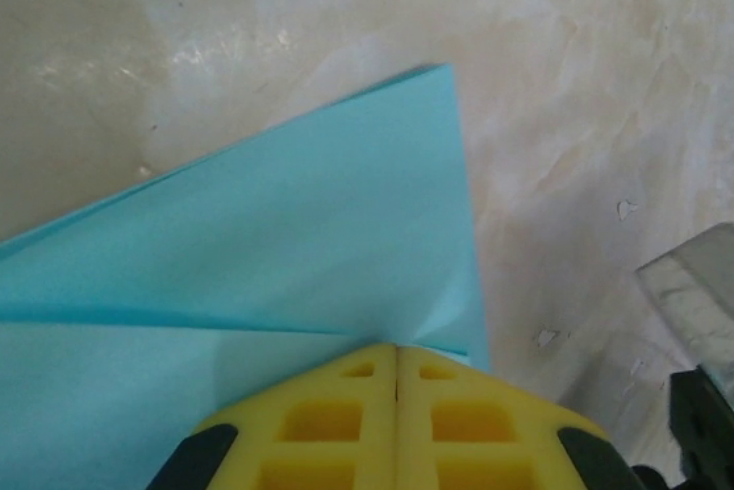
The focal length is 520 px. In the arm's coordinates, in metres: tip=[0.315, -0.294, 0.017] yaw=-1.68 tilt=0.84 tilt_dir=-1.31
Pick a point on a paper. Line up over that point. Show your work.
Paper: pixel (324, 231)
Going straight down, the gripper lands at: (385, 366)
Offset right in the picture ≈ -0.014 m
Offset up in the picture ≈ 0.029 m
Picture right, in the arm's axes = (cos(yaw), sin(yaw)) = (cos(-1.68), sin(-1.68)) = (-0.109, -0.994)
Picture up, in the arm's axes = (-sin(yaw), cos(yaw)) = (0.994, -0.109)
Move = offset right × picture right + offset up × picture up = -0.014 × (-0.109, -0.994) + 0.029 × (0.994, -0.109) = (0.030, 0.011) m
New position = tip + move = (0.315, -0.294) + (0.030, 0.011) = (0.345, -0.283) m
Distance to move = √(0.030² + 0.011²) = 0.032 m
Lined up to begin with (within 0.02 m)? 0.032 ≥ 0.02, so no
